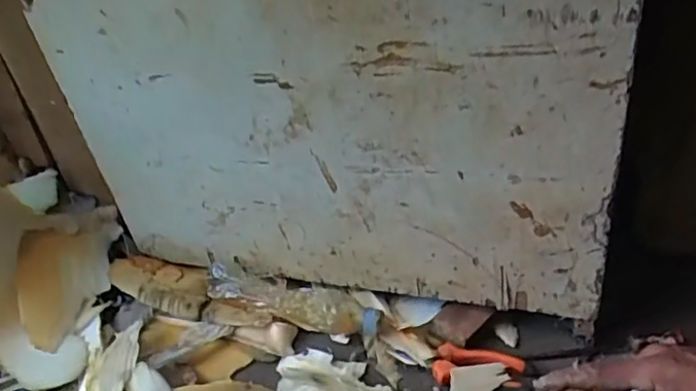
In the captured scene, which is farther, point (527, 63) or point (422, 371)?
point (422, 371)

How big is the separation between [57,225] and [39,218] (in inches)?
0.94

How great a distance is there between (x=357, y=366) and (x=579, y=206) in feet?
1.012

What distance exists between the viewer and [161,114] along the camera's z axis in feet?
2.216

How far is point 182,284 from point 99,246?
0.458 ft

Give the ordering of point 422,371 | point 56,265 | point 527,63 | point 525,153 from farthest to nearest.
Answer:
point 56,265 > point 422,371 > point 525,153 > point 527,63

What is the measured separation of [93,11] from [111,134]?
15.4 centimetres

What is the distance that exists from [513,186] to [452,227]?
88 millimetres

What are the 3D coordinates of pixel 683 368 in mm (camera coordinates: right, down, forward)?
(249, 129, 454)

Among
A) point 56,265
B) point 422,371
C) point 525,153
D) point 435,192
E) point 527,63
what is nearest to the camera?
point 527,63

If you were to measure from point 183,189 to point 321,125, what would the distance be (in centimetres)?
22.3

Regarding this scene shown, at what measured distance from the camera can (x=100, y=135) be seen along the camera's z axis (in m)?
0.712

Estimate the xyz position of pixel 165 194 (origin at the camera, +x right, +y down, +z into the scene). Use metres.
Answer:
(-0.227, -0.001, 0.752)

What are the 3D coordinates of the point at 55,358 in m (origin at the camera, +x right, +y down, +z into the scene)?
(-0.346, 0.192, 0.712)

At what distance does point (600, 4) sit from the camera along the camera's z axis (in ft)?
1.530

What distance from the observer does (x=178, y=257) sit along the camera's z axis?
83.0cm

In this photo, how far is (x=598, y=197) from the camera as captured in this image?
57.2cm

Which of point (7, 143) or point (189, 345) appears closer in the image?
point (189, 345)

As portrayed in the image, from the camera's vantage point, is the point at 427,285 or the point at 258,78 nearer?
the point at 258,78

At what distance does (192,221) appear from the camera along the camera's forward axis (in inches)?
30.58

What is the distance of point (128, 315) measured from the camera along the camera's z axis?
80.2 centimetres

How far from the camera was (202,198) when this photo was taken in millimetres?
739

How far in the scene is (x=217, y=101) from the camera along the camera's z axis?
638mm
